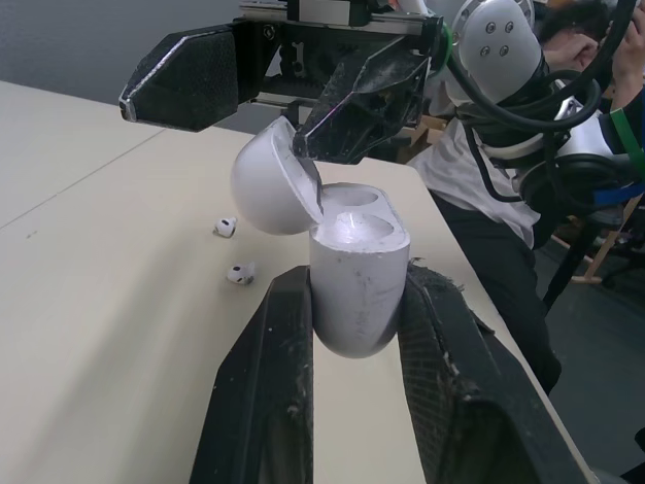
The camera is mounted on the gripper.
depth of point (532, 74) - 235 mm
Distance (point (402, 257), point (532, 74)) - 214 mm
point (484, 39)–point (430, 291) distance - 194 mm
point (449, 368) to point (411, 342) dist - 16 mm
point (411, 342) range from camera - 77 mm
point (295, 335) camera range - 69 mm
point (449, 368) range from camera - 62 mm
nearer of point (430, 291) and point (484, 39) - Point (430, 291)
